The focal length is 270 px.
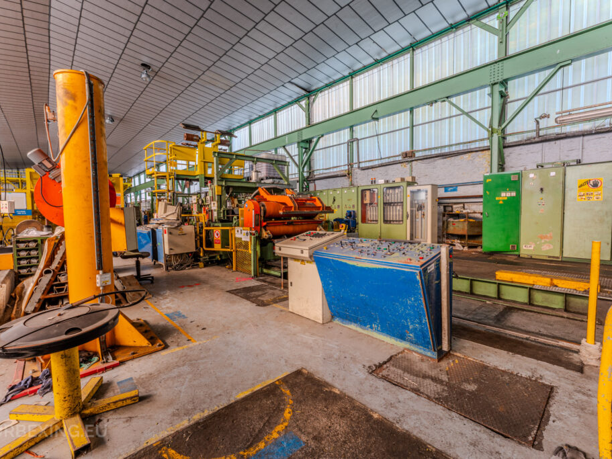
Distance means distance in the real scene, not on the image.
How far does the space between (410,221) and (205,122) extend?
1056cm

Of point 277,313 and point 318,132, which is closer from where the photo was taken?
point 277,313

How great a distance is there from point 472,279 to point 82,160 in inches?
194

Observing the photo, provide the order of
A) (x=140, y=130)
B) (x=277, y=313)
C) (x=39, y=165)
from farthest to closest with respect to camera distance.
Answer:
(x=140, y=130) > (x=277, y=313) > (x=39, y=165)

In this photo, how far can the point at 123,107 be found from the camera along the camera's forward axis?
428 inches

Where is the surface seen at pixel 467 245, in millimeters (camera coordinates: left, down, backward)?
(-4526, 456, -7921)

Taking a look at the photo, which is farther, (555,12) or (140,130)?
(140,130)

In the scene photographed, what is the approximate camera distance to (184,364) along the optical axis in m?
2.63

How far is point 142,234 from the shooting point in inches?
316

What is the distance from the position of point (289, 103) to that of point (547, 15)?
8212 millimetres

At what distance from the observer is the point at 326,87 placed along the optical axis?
10.6m

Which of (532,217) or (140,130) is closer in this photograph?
(532,217)

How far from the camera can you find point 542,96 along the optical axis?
7.13m

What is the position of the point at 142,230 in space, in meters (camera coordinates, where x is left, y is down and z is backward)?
(5.00, 0.02, -8.10)

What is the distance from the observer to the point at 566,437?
5.89ft

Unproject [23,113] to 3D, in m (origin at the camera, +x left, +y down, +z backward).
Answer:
(11.44, -4.69, -10.56)

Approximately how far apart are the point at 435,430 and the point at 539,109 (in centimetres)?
853

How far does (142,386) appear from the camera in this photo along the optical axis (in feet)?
7.53

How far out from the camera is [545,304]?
373cm

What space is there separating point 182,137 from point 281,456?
1647 cm

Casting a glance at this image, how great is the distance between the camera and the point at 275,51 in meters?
8.04

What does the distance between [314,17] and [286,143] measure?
384 cm

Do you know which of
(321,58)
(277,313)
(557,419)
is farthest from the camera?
(321,58)
